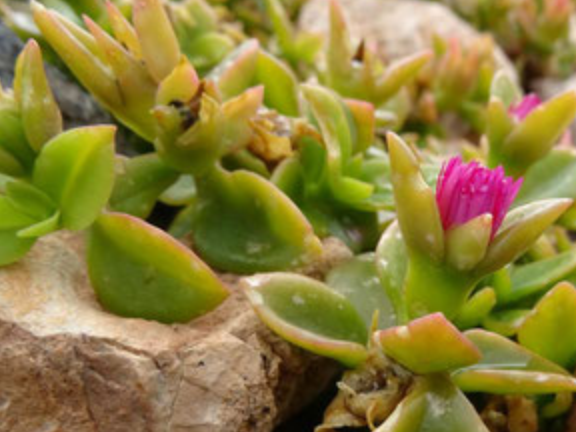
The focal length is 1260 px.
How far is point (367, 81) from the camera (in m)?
0.22
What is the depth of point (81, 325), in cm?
17.2
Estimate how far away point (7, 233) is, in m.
0.18
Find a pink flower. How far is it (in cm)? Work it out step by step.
Pixel: (473, 193)
Edges: (437, 193), (517, 195)
Size in pixels = sqrt((517 - 437)^2 + (195 - 193)^2) = 80 px
Physical size ≈ 1.0 cm
Distance from the camera = focal length * physical size / size in pixels = 1260 * 1.0 / 80 = 15.8 cm
